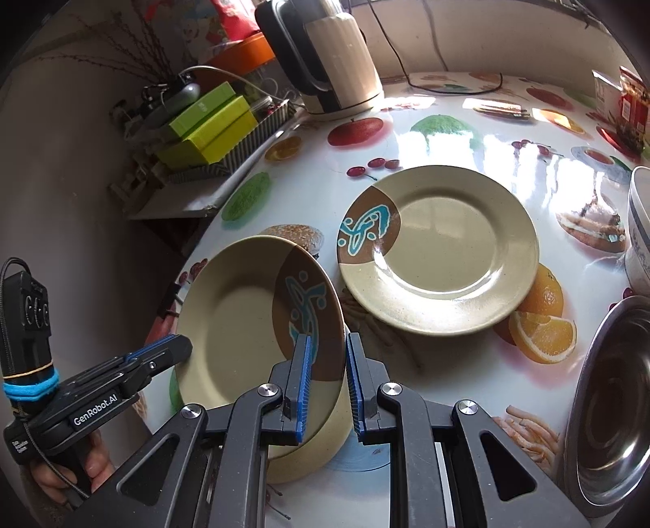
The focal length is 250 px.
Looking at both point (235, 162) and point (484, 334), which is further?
point (235, 162)

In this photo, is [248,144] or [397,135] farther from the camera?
[248,144]

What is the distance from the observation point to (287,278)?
0.15 metres

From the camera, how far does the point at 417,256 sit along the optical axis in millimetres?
167

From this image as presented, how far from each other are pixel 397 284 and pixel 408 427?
0.11 meters

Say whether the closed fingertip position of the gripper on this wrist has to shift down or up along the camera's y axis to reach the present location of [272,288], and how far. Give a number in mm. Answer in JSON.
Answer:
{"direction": "up", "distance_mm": 29}

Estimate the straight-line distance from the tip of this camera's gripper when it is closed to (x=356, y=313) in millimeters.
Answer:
49

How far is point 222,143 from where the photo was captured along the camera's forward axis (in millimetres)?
398

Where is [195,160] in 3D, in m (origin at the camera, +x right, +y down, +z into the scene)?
(-0.259, -0.231, 0.413)

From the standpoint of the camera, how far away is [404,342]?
0.490 feet

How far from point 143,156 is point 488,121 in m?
0.92

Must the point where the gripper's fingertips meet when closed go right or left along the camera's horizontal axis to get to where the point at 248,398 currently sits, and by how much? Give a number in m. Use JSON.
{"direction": "left", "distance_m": 0.027}

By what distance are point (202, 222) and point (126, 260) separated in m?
0.38

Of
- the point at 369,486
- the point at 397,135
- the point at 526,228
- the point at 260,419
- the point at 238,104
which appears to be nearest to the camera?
the point at 260,419

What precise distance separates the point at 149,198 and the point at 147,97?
40.3cm

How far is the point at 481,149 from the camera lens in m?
0.20

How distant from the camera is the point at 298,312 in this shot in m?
0.14

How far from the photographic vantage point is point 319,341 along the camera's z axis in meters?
0.13

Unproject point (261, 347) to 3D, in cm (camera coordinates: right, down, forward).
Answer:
(-4.0, 4.5, 15.1)

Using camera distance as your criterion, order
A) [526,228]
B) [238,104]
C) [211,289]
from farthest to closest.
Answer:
1. [238,104]
2. [211,289]
3. [526,228]

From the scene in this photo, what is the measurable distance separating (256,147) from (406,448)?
49.0 centimetres

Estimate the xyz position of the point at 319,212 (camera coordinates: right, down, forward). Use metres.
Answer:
(-0.005, -0.063, 0.242)

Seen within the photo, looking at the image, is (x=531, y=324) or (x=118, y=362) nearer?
(x=531, y=324)

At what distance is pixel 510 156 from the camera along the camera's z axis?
0.18m

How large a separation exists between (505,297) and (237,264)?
179mm

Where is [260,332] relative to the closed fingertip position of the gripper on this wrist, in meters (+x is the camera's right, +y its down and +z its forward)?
(-0.042, 0.000, 0.025)

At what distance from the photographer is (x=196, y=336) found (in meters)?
0.17
